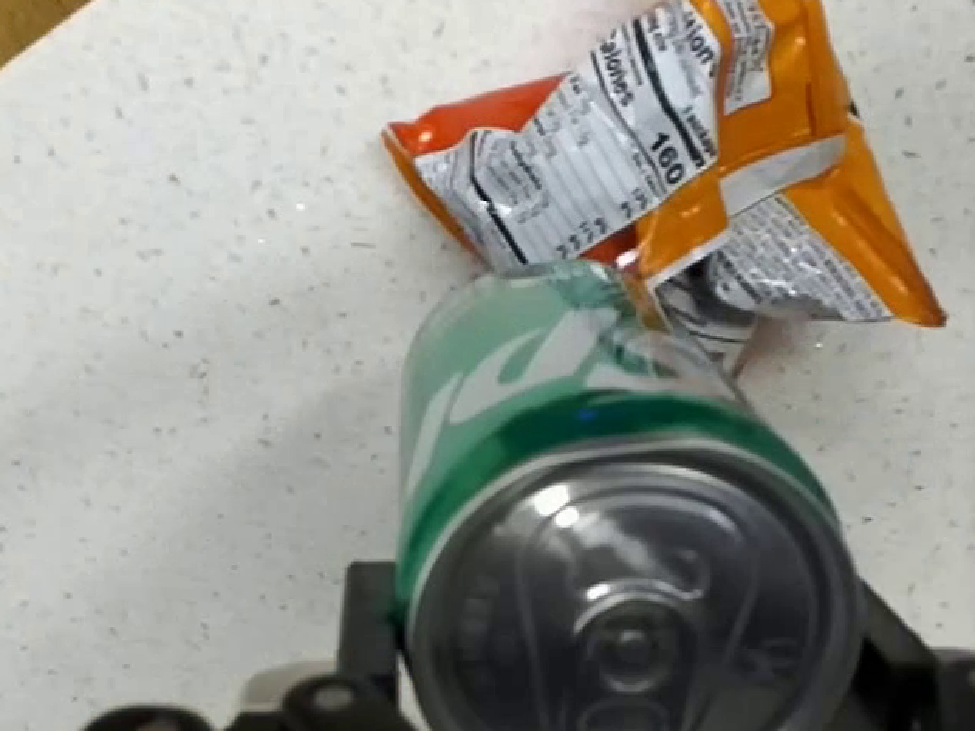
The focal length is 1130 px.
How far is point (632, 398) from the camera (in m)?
0.14
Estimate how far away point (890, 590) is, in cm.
34.3
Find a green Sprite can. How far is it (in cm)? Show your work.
Position in the image: (627, 579)
Edge pixels: (399, 584), (828, 504)
Size in the image = sqrt((828 - 399)^2 + (584 - 504)^2) = 436 px
Physical size: about 5.1 cm
Distance from the camera = focal length * physical size / size in the image = 1130 * 5.1 / 436 = 13.2 cm
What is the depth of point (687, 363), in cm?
15.2
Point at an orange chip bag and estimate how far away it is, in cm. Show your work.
Position in the image: (675, 161)
Edge pixels: (491, 264), (857, 121)
Size in the image = sqrt((857 - 491)^2 + (264 - 121)^2) = 393 px
Physical size: about 8.8 cm
Distance from the camera = focal length * physical size / size in the image = 1130 * 8.8 / 393 = 25.3 cm
